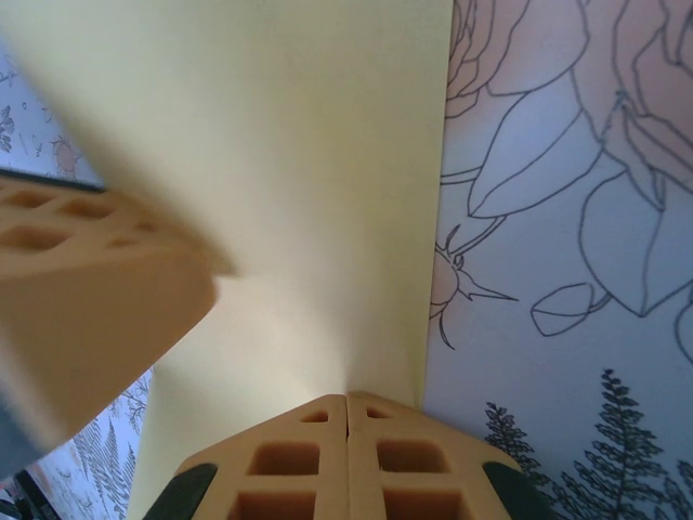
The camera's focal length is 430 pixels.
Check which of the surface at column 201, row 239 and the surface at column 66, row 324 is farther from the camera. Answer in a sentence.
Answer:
The surface at column 201, row 239 is farther.
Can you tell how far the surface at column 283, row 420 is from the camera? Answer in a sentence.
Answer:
I'd estimate 78mm.
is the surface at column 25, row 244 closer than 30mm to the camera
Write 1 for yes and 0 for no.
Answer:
0
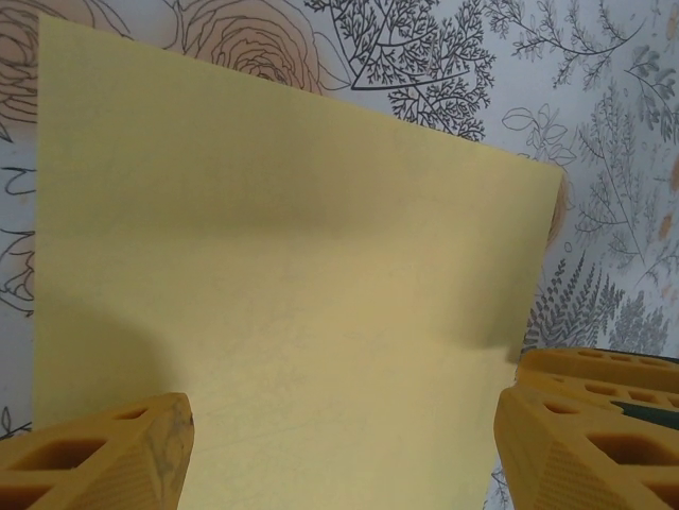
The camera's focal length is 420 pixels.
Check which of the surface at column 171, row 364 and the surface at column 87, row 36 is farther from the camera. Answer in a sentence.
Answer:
The surface at column 171, row 364 is farther.
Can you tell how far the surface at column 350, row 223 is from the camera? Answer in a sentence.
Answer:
I'd estimate 122mm.
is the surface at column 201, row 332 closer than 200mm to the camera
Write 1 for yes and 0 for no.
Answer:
1
